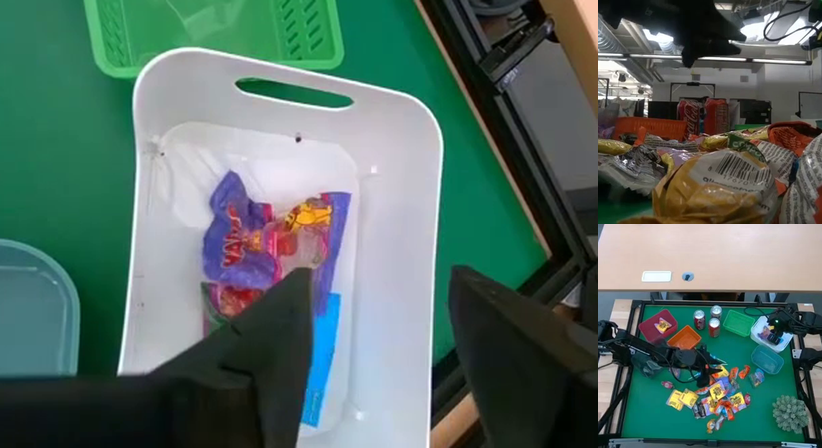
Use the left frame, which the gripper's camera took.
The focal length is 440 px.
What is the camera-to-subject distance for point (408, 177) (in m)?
0.225

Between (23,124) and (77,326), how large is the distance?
0.374ft

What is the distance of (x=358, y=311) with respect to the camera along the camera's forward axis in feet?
0.865

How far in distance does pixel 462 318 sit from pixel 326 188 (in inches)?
7.13

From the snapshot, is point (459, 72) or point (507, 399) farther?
point (459, 72)

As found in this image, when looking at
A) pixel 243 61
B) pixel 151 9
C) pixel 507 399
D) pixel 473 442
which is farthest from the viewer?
pixel 473 442

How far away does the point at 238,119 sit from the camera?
0.792 feet

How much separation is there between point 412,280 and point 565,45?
10.45 inches

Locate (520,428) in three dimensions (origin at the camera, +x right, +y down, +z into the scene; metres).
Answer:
(0.037, 0.035, 0.071)

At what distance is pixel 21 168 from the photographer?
22.7 cm

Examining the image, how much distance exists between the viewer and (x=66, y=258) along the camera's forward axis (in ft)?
0.755

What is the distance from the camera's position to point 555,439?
0.061m

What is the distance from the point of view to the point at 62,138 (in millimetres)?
233

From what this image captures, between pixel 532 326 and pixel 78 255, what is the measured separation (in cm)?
22.0

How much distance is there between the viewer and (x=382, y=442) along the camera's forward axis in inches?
8.60

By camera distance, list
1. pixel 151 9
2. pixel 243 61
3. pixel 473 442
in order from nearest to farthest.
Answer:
pixel 243 61 → pixel 151 9 → pixel 473 442

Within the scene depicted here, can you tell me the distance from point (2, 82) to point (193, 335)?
158 mm

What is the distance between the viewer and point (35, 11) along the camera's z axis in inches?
9.16

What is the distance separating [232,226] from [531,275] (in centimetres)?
23.1

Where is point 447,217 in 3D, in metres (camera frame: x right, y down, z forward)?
(0.104, -0.005, 0.299)

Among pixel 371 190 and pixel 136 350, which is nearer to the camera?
pixel 136 350

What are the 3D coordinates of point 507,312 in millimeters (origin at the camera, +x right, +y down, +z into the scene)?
(37, 16, 76)

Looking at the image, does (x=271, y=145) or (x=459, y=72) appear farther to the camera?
(x=459, y=72)
